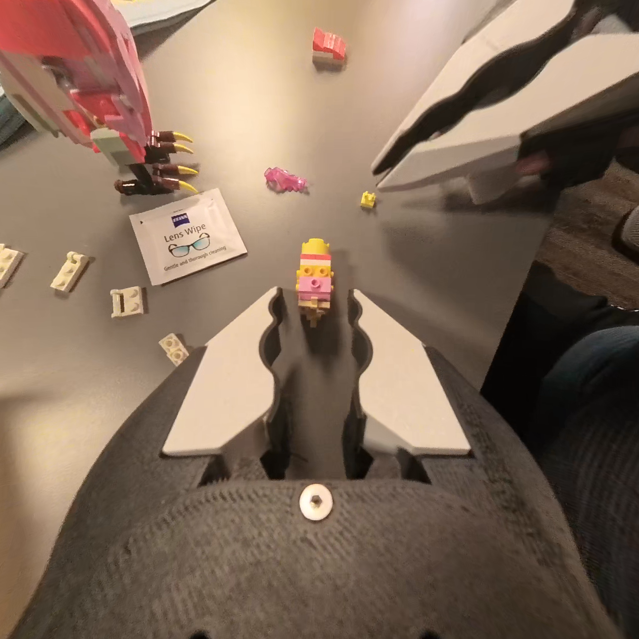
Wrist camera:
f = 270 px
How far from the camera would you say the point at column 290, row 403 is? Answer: Somewhere near 0.138 meters.
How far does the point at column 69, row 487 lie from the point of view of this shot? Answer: 0.123 meters, roughly.
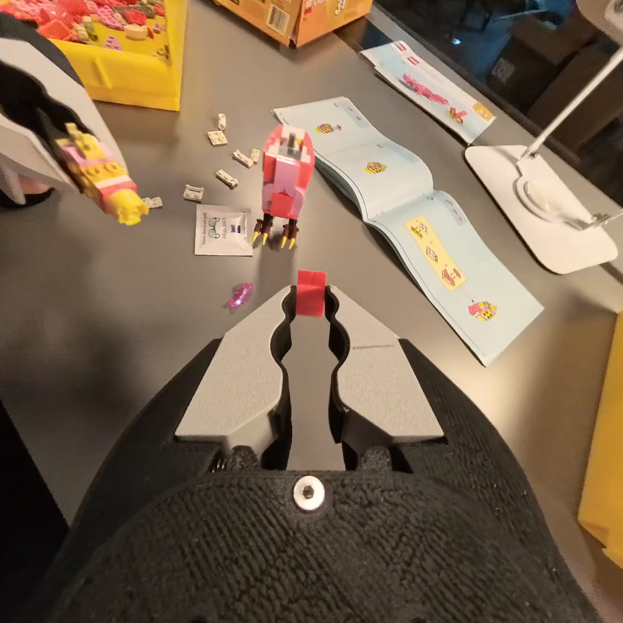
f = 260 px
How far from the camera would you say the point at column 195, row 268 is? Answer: Somewhere near 0.227 meters.
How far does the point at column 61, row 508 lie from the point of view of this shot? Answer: 0.150 meters, roughly.
